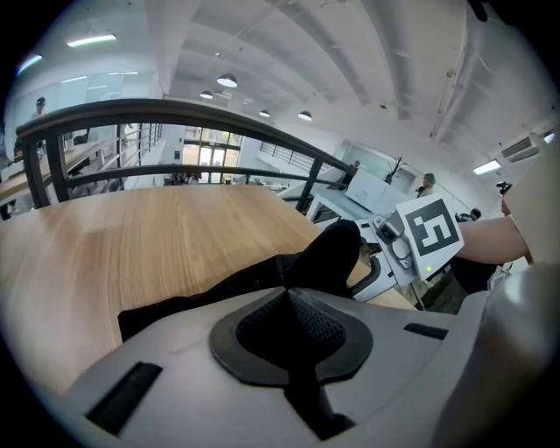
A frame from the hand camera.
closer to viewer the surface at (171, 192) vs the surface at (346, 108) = surface at (171, 192)
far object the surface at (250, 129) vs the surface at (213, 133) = surface at (213, 133)
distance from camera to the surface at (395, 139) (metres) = 3.27
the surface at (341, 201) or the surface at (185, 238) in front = surface at (185, 238)
